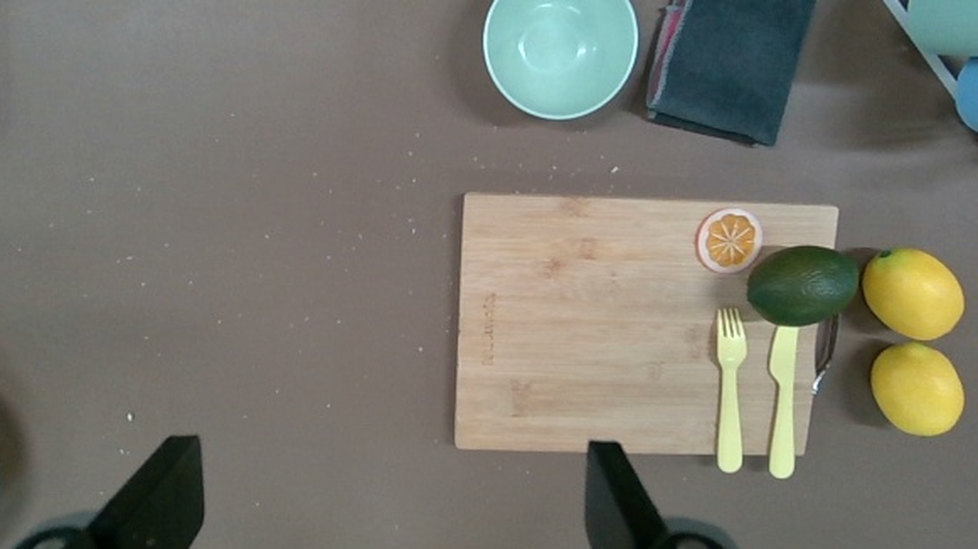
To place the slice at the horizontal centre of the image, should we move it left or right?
Left.
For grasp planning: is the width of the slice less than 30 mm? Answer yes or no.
No.
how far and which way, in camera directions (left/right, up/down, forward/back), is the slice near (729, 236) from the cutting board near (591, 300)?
Right 117 mm, up 57 mm, back 14 mm.
